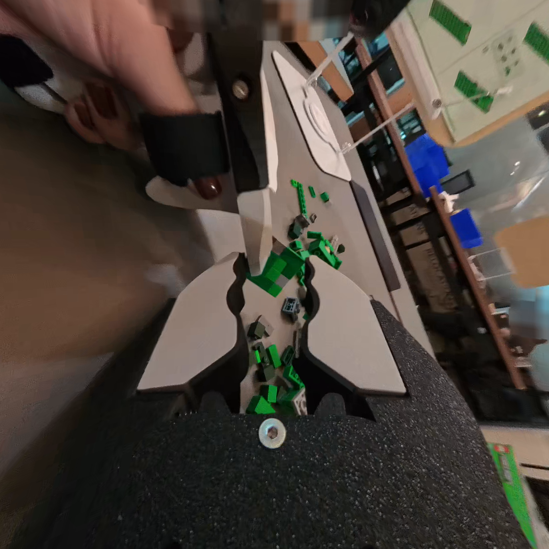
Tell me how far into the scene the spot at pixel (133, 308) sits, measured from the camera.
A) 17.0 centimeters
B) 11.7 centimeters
B

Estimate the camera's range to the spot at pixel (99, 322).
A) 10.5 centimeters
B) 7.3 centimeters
A

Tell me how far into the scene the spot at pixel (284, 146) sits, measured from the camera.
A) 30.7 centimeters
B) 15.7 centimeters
A

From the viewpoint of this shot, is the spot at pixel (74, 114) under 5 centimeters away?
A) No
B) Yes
A

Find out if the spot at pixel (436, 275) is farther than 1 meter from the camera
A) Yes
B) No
A

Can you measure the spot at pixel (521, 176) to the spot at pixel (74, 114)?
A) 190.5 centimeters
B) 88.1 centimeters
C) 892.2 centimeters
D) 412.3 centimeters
D

